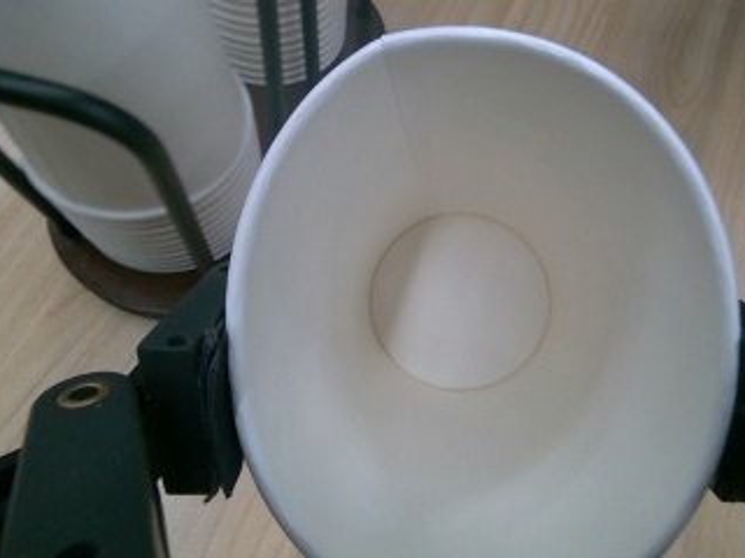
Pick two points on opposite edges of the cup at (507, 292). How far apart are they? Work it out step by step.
Physical size ≈ 7.1 cm
Endpoints: (229, 292), (734, 292)
Apparent size = 734 − 229 = 505 px
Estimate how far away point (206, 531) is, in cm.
18.3
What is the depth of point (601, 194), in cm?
8.7
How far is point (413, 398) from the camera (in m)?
0.119
